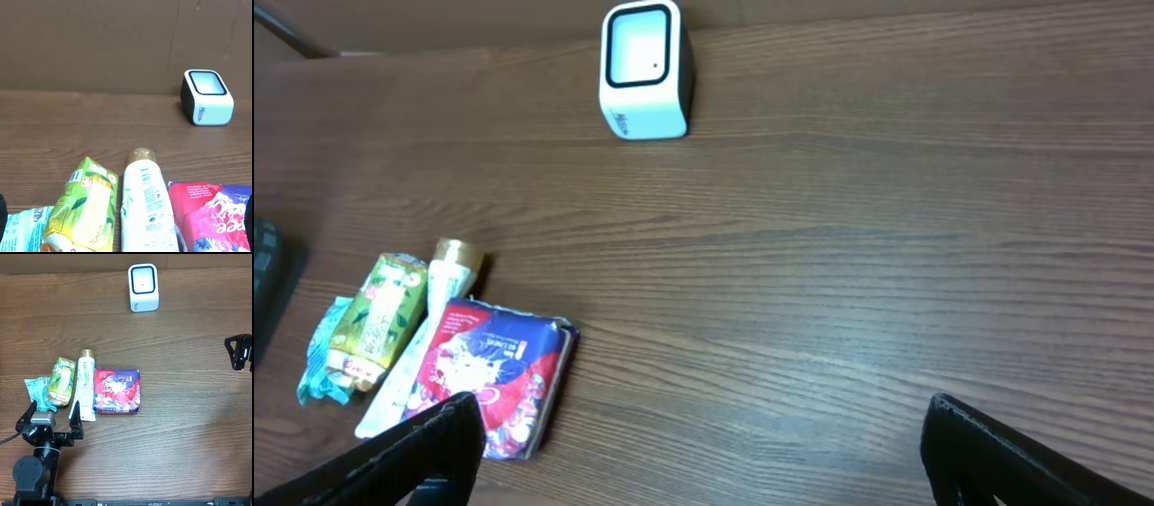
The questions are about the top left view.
How much reach is still needed along the approach axis to get level with the scanner near (x=206, y=96) in centimeters? Roughly is fine. Format: JSON
=> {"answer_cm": 39}
hmm, the teal packet near (x=24, y=227)... left of my hand or right? Format: JSON
=> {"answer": "left"}
Should the TCP slide left or right to align with the scanner near (x=206, y=96)? Format: JSON
=> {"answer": "right"}
how far do I still have to push forward to be even with the teal packet near (x=24, y=227)
Answer in centimeters. Roughly is fine. Format: JSON
=> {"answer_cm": 10}
Up or down in the image to point at the teal packet near (x=24, y=227)? Format: JSON
=> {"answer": "down"}
